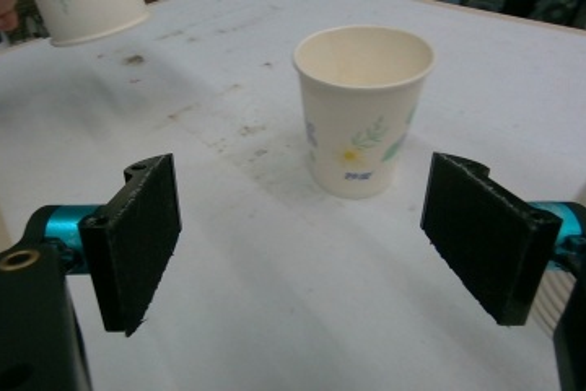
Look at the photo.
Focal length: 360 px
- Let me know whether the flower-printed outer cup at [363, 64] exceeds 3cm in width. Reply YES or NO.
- YES.
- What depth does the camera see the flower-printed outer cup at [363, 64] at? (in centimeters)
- 21.2cm.
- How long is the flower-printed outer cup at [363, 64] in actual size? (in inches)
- 3.8in.
